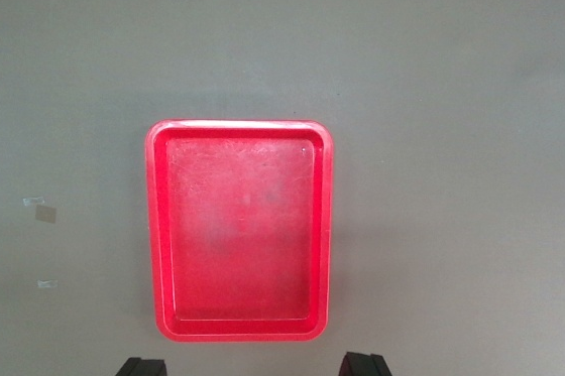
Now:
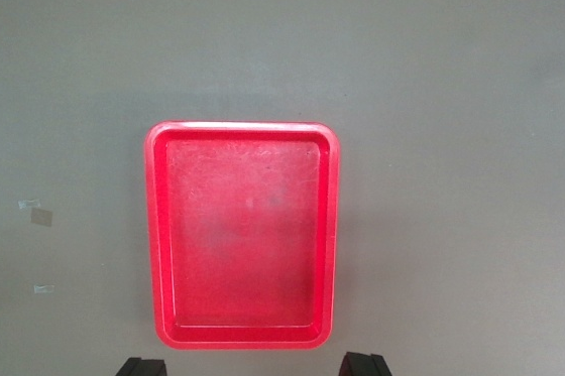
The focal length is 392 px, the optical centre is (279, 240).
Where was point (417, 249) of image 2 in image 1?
[409, 243]
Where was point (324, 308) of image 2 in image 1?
[320, 301]
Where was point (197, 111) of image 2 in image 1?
[195, 110]
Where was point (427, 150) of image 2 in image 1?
[418, 147]
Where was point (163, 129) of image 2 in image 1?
[163, 128]
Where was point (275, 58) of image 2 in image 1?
[271, 59]
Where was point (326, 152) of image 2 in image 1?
[320, 149]
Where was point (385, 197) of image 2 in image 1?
[378, 192]
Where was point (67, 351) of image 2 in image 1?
[70, 345]
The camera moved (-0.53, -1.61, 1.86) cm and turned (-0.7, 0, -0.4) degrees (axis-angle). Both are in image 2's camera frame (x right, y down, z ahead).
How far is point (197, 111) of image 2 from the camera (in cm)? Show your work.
In image 1: (195, 110)
Lens distortion: small
Without the rotation = (195, 110) rotated by (0.7, 0, 0.4) degrees = (196, 104)
Disparity in y = 104 - 111 = -7 px, too small to triangulate
Depth by eye ≈ 54.3 cm
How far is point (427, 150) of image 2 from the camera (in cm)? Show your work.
In image 1: (418, 147)
Lens distortion: small
Without the rotation = (418, 147) rotated by (0.7, 0, 0.4) degrees = (419, 143)
Disparity in x = 419 - 427 = -8 px, too small to triangulate
Depth by eye ≈ 56.4 cm
